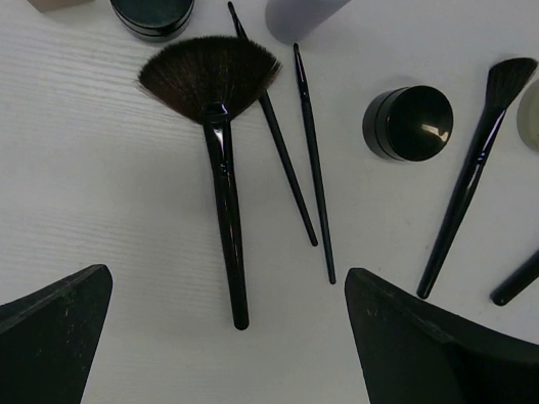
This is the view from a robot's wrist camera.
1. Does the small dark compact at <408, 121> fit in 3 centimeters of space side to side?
no
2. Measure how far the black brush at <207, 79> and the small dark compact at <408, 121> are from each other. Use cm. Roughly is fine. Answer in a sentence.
The black brush at <207, 79> and the small dark compact at <408, 121> are 12 centimeters apart.
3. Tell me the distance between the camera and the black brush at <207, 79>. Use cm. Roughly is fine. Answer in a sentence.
The depth at the black brush at <207, 79> is 23 centimeters.
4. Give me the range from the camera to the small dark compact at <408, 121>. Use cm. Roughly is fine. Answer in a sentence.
In this image, the depth of the small dark compact at <408, 121> is roughly 23 centimeters.
